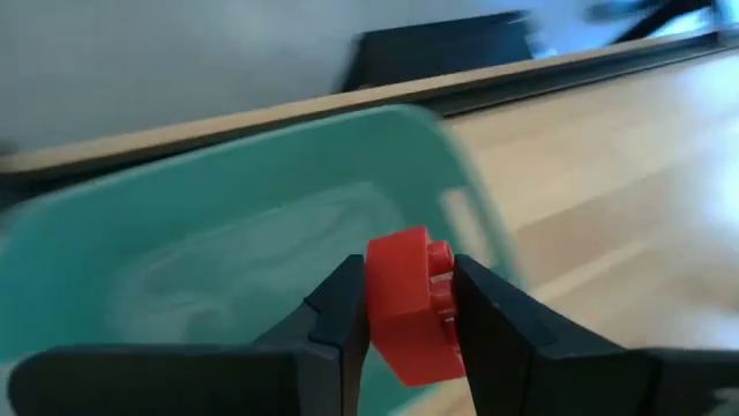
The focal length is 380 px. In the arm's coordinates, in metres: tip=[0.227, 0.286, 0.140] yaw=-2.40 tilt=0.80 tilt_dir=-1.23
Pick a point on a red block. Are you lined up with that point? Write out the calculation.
Red block: pixel (411, 305)
Where the gripper would land, going straight down: (407, 277)
Error right in the picture ≈ -0.008 m
Error up in the picture ≈ -0.010 m
Picture right, in the arm's axes = (cos(yaw), sin(yaw)) = (cos(-2.40), sin(-2.40)) = (-0.737, -0.675)
Picture up, in the arm's axes = (-sin(yaw), cos(yaw)) = (0.675, -0.737)
Move = error right × picture right + error up × picture up = -0.008 × (-0.737, -0.675) + (-0.010) × (0.675, -0.737) = (-0.001, 0.013) m
Target = tip + move = (0.227, 0.286) + (-0.001, 0.013) = (0.226, 0.299) m
Length of the move = √((-0.001)² + 0.013²) = 0.013 m
Lined up (within 0.02 m)? 0.013 < 0.02, so yes
